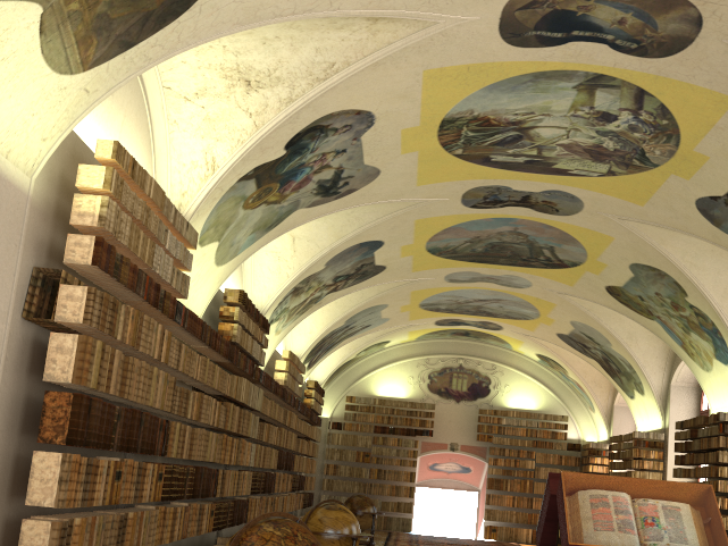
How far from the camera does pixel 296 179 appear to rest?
628 inches

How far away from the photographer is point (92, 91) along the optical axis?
378 inches

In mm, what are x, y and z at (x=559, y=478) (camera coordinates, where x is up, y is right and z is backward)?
(-1811, 1721, -8760)

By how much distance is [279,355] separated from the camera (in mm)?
28449

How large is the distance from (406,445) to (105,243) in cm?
2872

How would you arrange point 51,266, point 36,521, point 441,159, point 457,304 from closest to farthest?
point 36,521
point 51,266
point 441,159
point 457,304

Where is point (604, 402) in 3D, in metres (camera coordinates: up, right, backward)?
(-4.75, 8.84, -36.46)

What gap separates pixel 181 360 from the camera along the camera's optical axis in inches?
532

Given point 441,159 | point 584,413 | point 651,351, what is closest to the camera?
point 441,159

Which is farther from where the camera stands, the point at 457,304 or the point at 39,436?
the point at 457,304

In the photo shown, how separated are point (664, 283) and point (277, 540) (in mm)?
15853

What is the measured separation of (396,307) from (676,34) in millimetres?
19368

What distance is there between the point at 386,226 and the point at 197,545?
7.37m

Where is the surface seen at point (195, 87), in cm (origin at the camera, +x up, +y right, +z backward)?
(237, -214, -1307)

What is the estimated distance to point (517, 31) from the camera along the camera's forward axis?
1258 centimetres

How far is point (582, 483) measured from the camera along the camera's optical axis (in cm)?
803

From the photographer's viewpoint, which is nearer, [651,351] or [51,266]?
[51,266]

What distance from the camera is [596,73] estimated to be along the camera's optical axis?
538 inches

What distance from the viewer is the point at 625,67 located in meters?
13.4

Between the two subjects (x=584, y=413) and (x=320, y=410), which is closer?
(x=320, y=410)

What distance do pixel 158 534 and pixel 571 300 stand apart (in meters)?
16.9

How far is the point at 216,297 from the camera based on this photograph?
739 inches

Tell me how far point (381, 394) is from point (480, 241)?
16402 millimetres
